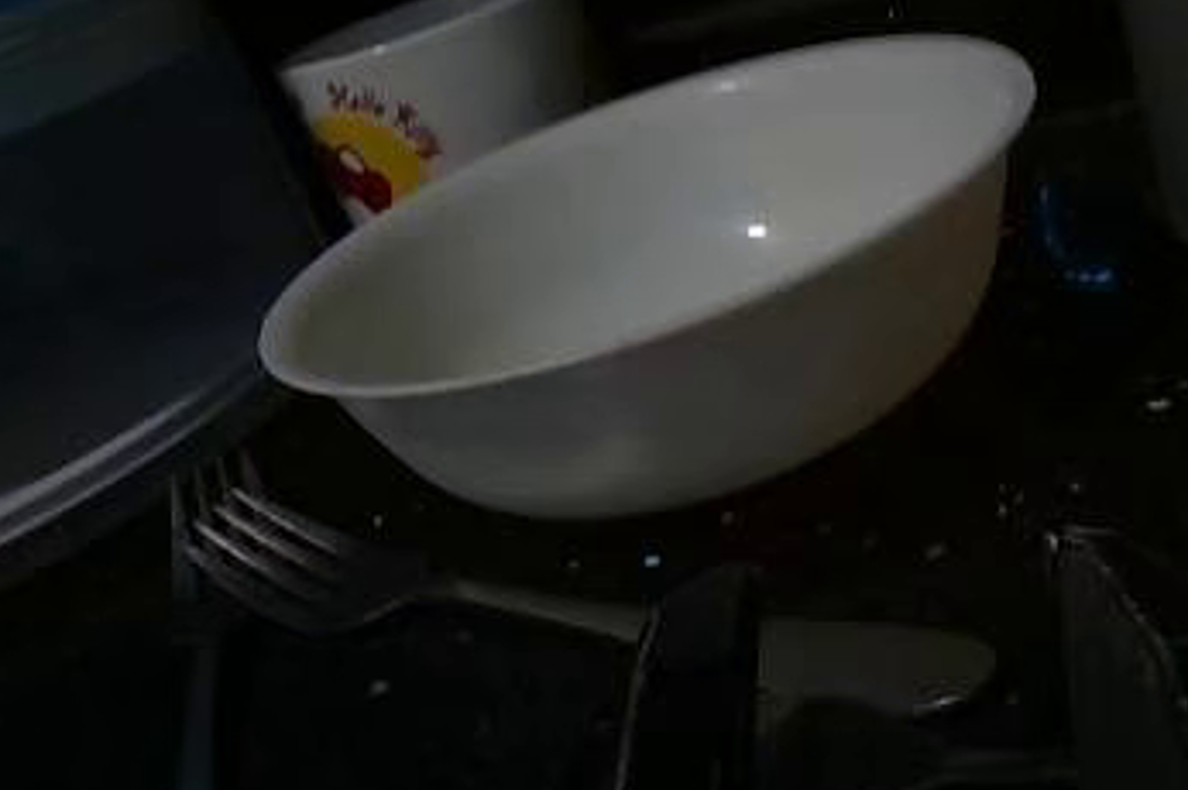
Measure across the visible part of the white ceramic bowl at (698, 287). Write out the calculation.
True span: about 11.7 cm
Edges: (346, 405), (1001, 186)
Span in pixels = sqrt((1001 - 346)^2 + (405 - 186)^2) = 691 px
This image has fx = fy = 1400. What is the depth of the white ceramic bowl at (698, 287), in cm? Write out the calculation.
Depth = focal length * true span / span in pixels = 1400 * 11.7 / 691 = 23.7 cm
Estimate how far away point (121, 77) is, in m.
0.343
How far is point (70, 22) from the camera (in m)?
0.330
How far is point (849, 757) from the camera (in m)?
0.178
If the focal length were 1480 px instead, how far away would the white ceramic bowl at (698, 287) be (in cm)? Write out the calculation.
Depth = focal length * true span / span in pixels = 1480 * 11.7 / 691 = 25.1 cm
